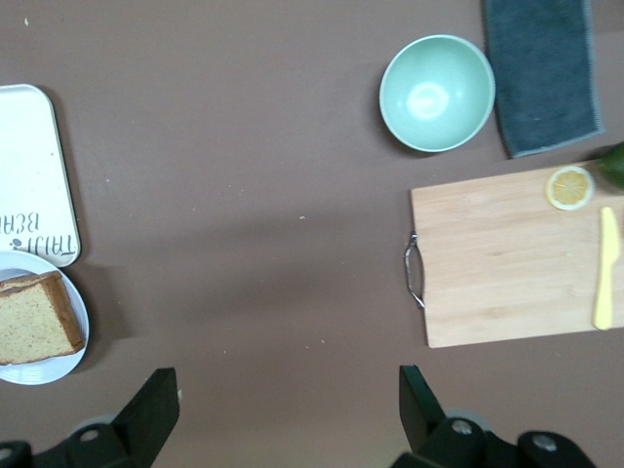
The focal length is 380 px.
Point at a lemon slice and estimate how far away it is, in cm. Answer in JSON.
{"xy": [570, 185], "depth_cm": 49.6}
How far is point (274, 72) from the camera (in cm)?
50.6
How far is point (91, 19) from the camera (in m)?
0.51
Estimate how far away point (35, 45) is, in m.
0.52
